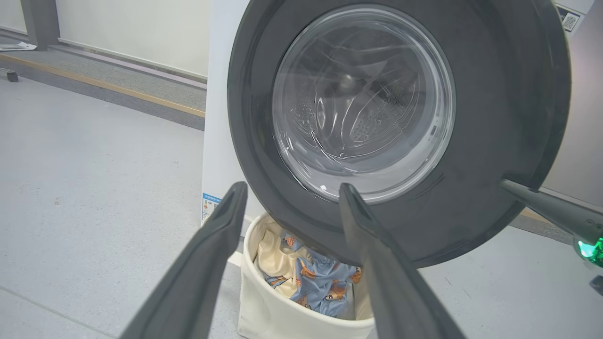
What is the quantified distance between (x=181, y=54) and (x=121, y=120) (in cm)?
49.6

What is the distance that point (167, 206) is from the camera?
0.782 metres

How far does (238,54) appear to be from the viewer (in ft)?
1.384

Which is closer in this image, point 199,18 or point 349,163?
point 349,163

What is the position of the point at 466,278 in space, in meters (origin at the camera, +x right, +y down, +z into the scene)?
(0.582, 0.399, 0.794)

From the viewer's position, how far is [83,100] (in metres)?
1.332

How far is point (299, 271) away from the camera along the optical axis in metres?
0.457

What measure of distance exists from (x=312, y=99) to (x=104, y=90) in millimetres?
1472

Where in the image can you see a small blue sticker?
(211, 206)

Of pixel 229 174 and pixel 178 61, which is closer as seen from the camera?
pixel 229 174

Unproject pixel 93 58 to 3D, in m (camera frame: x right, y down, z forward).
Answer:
(-1.231, -0.634, 1.309)

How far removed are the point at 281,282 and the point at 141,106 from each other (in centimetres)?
137.9

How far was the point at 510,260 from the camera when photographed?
932 millimetres

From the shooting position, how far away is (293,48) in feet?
1.407

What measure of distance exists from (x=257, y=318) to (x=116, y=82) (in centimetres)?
153.4

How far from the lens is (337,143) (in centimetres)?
52.9

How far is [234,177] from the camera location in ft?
1.960
